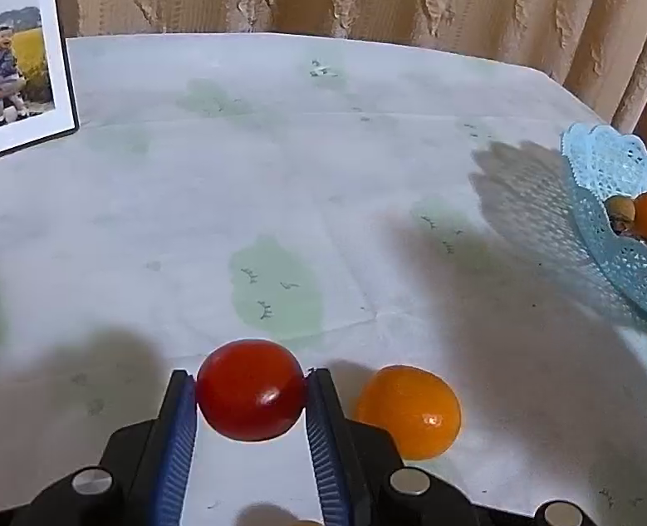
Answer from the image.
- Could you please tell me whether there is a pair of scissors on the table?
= No, there isn't.
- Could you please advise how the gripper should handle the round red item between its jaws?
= Please hold it with a gentle, steady grip so that its skin isn't crushed or split.
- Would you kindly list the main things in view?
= Gripper, tomatoes, blue basket, framed photo, tablecloth, curtain.
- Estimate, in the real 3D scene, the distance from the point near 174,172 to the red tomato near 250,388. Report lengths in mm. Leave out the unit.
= 207
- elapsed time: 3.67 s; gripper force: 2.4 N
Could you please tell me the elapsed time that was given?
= The elapsed time given is 3.67 s.
